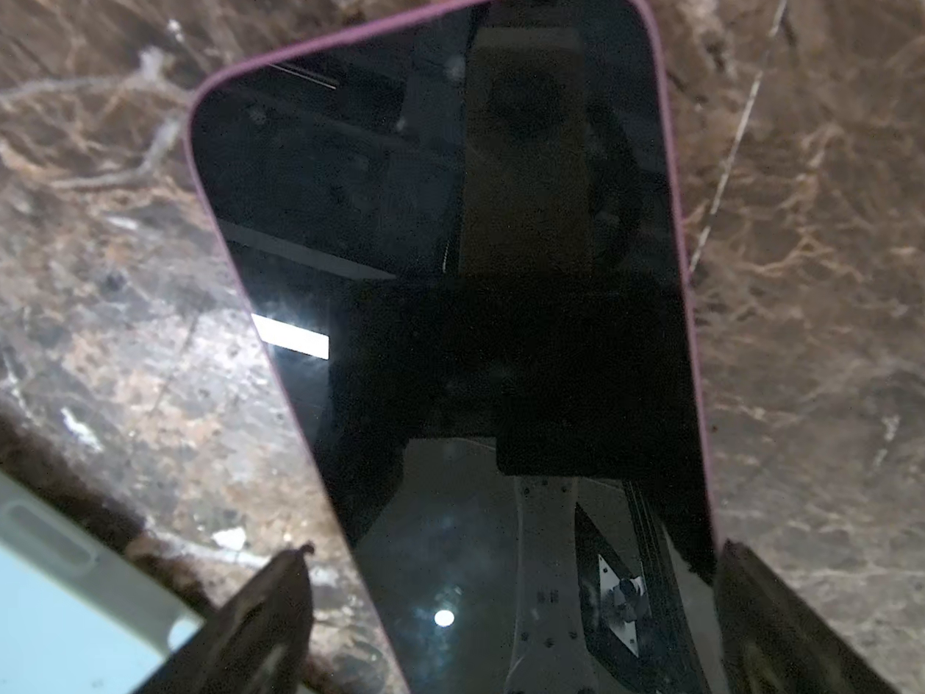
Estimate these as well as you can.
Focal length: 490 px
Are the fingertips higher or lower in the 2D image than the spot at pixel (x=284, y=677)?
higher

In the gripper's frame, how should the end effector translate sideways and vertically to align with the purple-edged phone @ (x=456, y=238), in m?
left 0.008 metres and up 0.058 metres

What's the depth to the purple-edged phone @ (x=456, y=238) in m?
0.083 metres

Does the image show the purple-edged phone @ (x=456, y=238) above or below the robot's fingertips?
above

